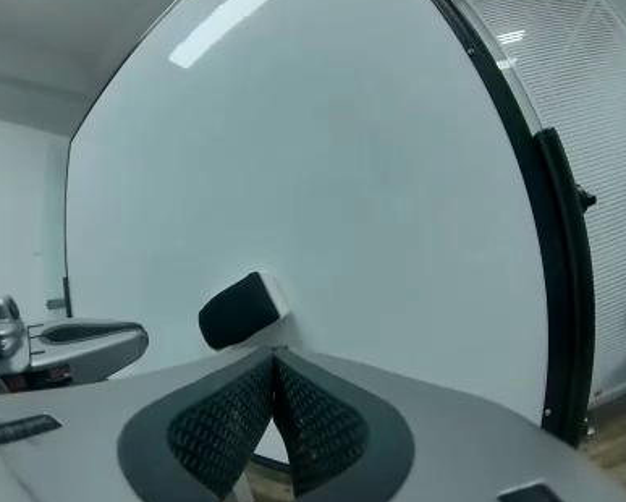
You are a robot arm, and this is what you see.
Depth-wise, how much farther is the point at (x=300, y=138) than the point at (x=246, y=402)?
(A) 0.15 m
(B) 0.07 m
(C) 0.03 m
(D) 0.01 m
-> A
How far away from the viewer does the eraser at pixel (x=241, y=310) sit?
(A) 0.23 m
(B) 0.35 m
(C) 0.78 m
(D) 0.52 m
-> A
Who's farther from the camera here, the point at (x=481, y=391) or the point at (x=301, y=425)?
(A) the point at (x=301, y=425)
(B) the point at (x=481, y=391)
-> B
Estimate the true distance between the eraser at pixel (x=241, y=310) and the point at (x=246, y=402).
(A) 0.16 m
(B) 0.08 m
(C) 0.04 m
(D) 0.02 m
-> A
Relative to the camera, is the point at (x=115, y=357) farther off than the point at (x=224, y=434)?
(A) No
(B) Yes
-> B
Estimate the true distance between the point at (x=224, y=434) and the point at (x=301, y=425). [m] Roughly is fine.
-> 0.03 m
Give me the depth of the point at (x=93, y=62).
(A) 1.45 m
(B) 0.71 m
(C) 1.02 m
(D) 0.50 m
-> A
What's the distance between the point at (x=300, y=138) and the point at (x=481, y=391)?
(A) 0.57 m
(B) 0.28 m
-> B
